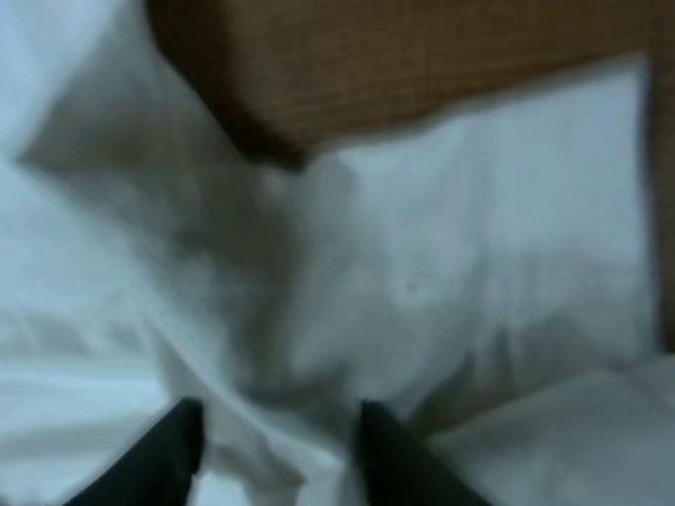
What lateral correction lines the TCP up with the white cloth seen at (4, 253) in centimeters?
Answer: 10.4 cm to the left or so.
